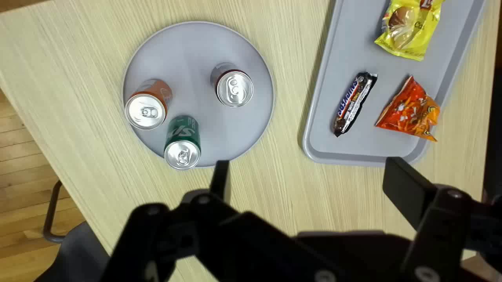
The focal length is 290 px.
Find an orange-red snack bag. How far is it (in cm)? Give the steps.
Location: (411, 111)
Endpoints: (406, 132), (418, 83)
Size in pixels = sqrt((418 - 406)^2 + (132 - 83)^2) = 50 px
Physical size ≈ 9.9 cm
Distance = focal length * physical size / size in pixels = 290 * 9.9 / 50 = 57.4 cm
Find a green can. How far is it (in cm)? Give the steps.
Location: (183, 133)
Endpoints: (166, 142), (199, 142)
Size in pixels = 199 - 166 = 33 px
Physical size ≈ 5.0 cm
Distance = focal length * physical size / size in pixels = 290 * 5.0 / 33 = 43.9 cm
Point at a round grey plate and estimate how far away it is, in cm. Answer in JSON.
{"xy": [196, 51], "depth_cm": 48.6}
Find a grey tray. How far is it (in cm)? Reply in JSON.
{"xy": [353, 148], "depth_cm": 62.4}
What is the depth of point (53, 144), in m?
0.50
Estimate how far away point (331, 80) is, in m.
0.56
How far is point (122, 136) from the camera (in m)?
0.52
